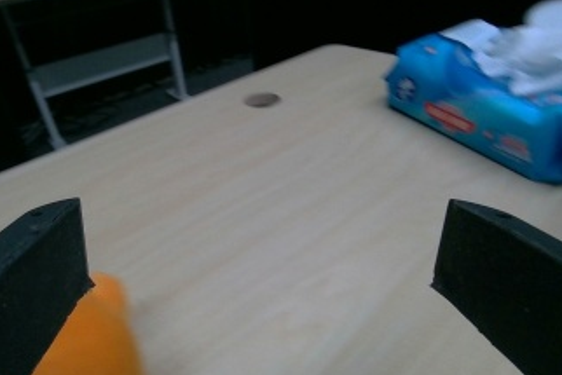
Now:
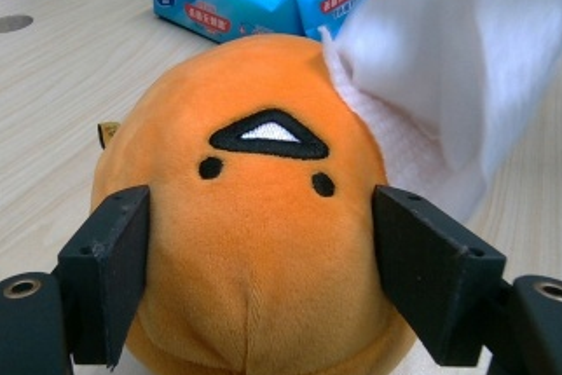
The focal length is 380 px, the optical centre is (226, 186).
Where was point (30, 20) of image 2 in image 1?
[277, 98]
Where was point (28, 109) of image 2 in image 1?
[292, 177]
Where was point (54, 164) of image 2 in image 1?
[322, 229]
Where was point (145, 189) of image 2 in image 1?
hidden
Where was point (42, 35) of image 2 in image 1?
[291, 113]
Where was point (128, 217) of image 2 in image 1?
on the gripper
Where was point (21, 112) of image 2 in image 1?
[287, 179]
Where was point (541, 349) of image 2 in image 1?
on the gripper
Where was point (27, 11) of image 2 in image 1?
[274, 89]
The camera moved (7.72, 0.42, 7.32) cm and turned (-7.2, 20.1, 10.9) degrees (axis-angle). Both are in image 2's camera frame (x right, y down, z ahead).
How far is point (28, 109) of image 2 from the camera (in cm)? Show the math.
Same point in image 1: (292, 177)
Lens distortion: small
With the camera's turn undone = (292, 177) rotated by (7.2, -20.1, -10.9) degrees = (150, 129)
Shift in x = 150 - 28 = 122 px
Pixels from centre = 150 - 226 = -76 px
Depth = (focal length * move right - pixels from centre * move ahead) / shift = (380 * 7.72 - (-76) * 7.32) / 122 = (2933.6 - (-556.32)) / 122 = 3489.92 / 122 = 28.6 cm
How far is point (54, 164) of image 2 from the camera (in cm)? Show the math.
Same point in image 1: (322, 229)
Lens distortion: small
With the camera's turn undone = (322, 229) rotated by (7.2, -20.1, -10.9) degrees = (189, 175)
Shift in x = 189 - 54 = 135 px
Pixels from centre = 189 - 226 = -37 px
Depth = (focal length * move right - pixels from centre * move ahead) / shift = (380 * 7.72 - (-37) * 7.32) / 135 = (2933.6 - (-270.84)) / 135 = 3204.44 / 135 = 23.7 cm
